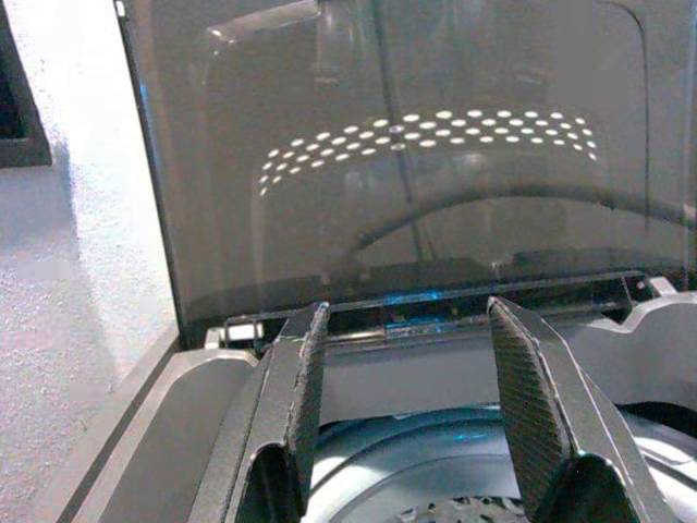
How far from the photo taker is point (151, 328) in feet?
1.841

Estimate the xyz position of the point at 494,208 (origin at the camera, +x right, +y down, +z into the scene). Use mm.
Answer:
(117, -42, 361)

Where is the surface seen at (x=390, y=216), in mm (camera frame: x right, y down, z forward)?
(31, -35, 357)

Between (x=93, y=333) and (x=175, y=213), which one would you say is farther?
(x=93, y=333)

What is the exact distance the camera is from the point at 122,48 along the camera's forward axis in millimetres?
307

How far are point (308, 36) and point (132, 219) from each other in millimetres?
326

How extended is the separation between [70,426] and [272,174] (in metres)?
0.351

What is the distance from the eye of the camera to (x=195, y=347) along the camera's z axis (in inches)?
13.91

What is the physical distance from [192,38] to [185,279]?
17.5 cm

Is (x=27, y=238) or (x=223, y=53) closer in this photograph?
(x=223, y=53)

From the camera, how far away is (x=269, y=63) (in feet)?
1.050

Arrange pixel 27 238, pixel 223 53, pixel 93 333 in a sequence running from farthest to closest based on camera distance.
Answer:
pixel 93 333 → pixel 27 238 → pixel 223 53

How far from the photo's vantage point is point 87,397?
0.495 meters

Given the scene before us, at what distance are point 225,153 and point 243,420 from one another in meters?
0.291

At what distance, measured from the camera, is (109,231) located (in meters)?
0.520

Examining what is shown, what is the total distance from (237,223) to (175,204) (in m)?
0.047

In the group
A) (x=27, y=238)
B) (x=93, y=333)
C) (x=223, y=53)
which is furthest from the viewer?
(x=93, y=333)

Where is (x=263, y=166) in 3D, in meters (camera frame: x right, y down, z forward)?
(-0.067, -0.072, 0.337)

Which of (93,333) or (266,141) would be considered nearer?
(266,141)

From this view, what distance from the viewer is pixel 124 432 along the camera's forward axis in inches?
9.92

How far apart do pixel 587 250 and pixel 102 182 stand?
1.661 feet

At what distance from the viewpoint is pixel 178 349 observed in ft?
1.126

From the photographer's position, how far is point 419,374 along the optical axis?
35.4 cm
